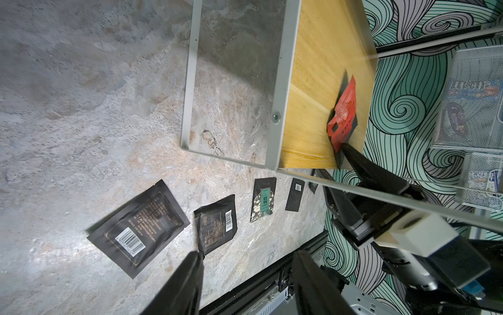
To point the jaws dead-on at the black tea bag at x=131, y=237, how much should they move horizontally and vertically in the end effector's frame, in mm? 141 millimetres left, then 86 millimetres down
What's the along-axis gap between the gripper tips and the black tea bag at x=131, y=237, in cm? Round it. approx. 9 centimetres
